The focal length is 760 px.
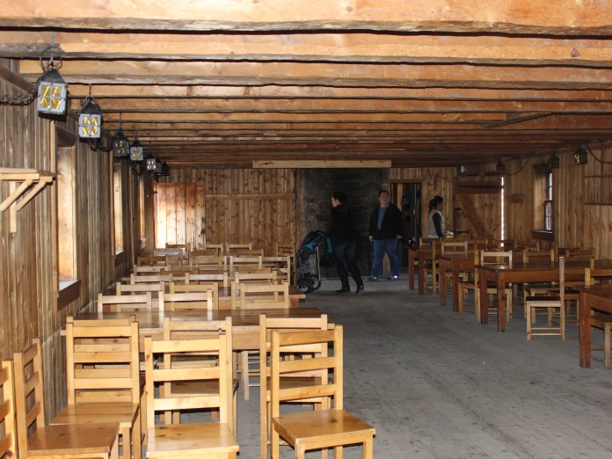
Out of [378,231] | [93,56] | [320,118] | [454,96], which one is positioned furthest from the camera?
[378,231]

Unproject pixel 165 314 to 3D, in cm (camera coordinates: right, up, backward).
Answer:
(-117, -71, -638)

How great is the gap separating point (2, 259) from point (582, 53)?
3.79m

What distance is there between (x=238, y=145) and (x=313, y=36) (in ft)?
21.8

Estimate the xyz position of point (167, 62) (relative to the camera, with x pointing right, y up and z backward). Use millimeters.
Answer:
(-957, 1152, -5267)

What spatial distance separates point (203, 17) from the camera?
353 cm

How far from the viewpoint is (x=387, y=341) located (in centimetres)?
913

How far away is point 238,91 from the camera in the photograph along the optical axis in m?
6.27

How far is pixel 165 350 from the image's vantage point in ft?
14.4

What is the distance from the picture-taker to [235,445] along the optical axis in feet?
13.0

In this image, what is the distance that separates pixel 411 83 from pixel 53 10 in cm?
286

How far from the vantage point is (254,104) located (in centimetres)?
700

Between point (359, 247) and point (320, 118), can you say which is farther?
point (359, 247)

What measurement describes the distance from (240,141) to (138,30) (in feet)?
20.3

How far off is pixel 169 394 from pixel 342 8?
275 centimetres

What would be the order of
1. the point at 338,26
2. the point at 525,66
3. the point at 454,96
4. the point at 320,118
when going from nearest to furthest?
the point at 338,26, the point at 525,66, the point at 454,96, the point at 320,118

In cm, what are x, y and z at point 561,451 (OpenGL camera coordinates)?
(172, -149, -517)

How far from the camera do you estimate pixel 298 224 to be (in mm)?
17328

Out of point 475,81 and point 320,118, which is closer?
point 475,81

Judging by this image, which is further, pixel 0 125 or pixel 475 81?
pixel 475 81

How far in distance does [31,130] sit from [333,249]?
875 cm

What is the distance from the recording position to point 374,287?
14.5 metres

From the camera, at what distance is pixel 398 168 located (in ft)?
58.2
